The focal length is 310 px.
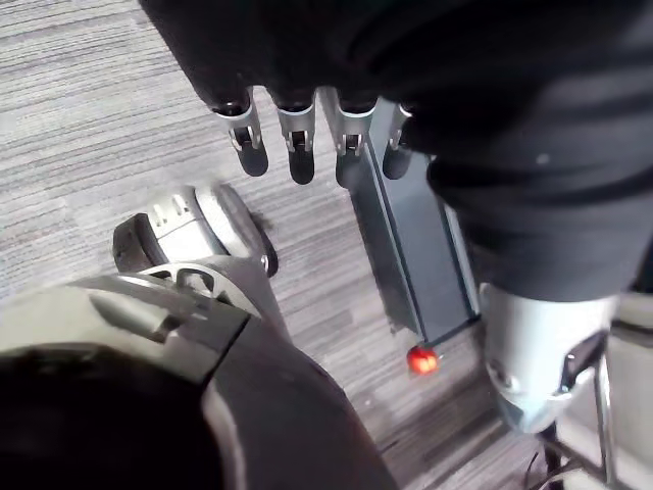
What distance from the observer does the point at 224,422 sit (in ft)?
0.28

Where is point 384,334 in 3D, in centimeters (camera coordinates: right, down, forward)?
(10.7, 17.5, 67.7)

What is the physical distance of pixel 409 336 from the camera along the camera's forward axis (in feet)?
2.29

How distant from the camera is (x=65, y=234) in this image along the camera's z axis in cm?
48.0

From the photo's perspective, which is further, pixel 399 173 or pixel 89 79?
pixel 89 79

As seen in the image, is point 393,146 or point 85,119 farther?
point 85,119

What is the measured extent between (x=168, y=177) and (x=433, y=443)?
2.695ft

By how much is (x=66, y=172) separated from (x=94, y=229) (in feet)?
0.30

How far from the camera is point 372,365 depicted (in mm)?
678

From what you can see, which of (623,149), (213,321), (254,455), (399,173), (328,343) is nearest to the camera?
(623,149)

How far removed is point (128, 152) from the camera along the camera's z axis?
0.50 meters

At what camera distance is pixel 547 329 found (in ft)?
0.25

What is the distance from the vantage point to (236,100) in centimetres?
10.3

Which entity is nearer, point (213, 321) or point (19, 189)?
point (213, 321)

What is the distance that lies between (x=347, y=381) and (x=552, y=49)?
0.69 metres

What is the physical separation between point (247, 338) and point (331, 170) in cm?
52.5

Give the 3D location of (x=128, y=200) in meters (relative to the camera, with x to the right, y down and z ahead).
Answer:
(-0.337, -0.087, 0.503)

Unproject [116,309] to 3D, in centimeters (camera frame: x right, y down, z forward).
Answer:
(-7.8, 2.0, 11.1)

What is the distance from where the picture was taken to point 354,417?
0.411ft

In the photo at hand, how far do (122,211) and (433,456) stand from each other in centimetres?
85.5

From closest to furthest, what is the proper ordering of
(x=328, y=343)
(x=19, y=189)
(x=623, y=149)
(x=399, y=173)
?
(x=623, y=149)
(x=399, y=173)
(x=19, y=189)
(x=328, y=343)

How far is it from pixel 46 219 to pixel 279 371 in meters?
0.56

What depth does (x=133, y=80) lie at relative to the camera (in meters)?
0.49
